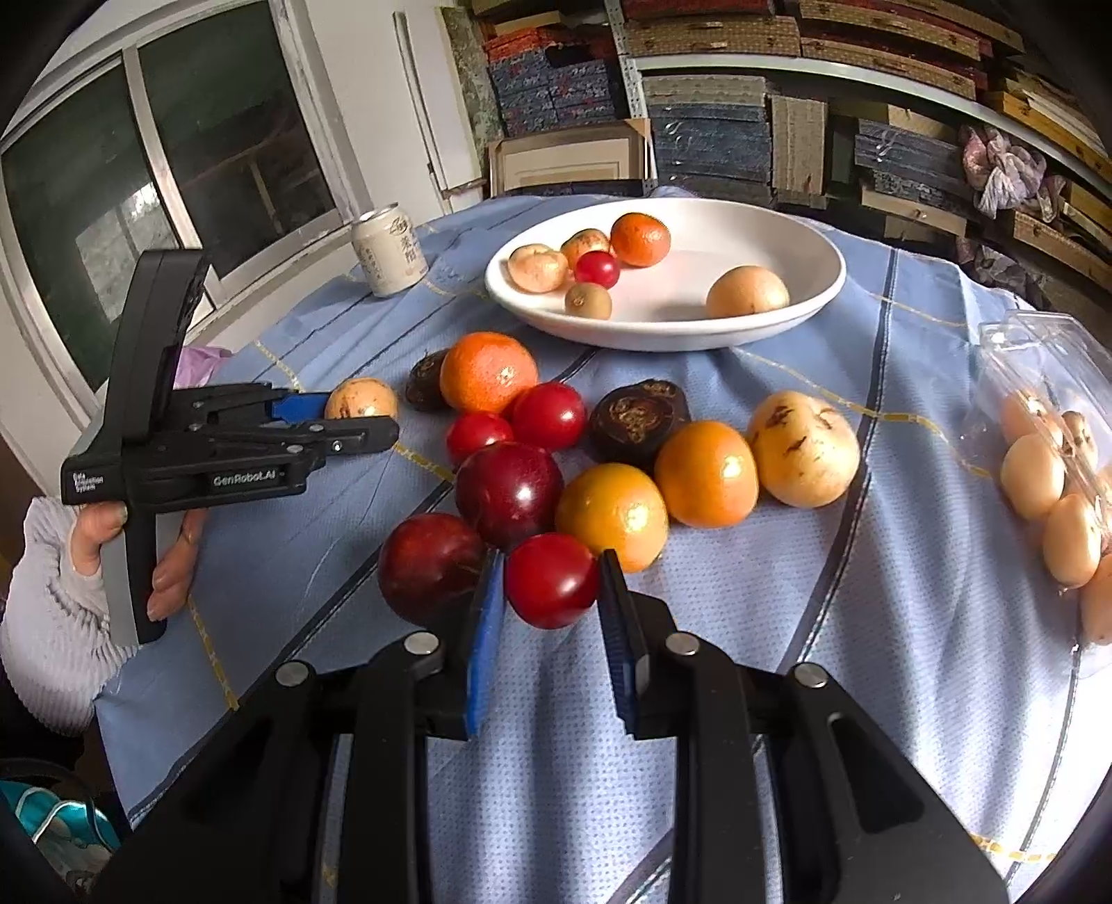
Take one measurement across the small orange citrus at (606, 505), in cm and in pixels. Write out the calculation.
Actual span ≈ 3.7 cm
Endpoints: (570, 483), (664, 541)
Span in the image = sqrt((664 - 570)^2 + (541 - 483)^2) = 110 px
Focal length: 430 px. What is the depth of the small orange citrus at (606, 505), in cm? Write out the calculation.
Depth = focal length * actual span / span in the image = 430 * 3.7 / 110 = 14.5 cm
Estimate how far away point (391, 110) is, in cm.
104.5
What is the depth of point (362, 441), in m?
0.198
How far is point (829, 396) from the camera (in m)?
0.180
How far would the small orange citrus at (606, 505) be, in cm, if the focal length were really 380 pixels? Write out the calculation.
Depth = focal length * actual span / span in the image = 380 * 3.7 / 110 = 12.8 cm
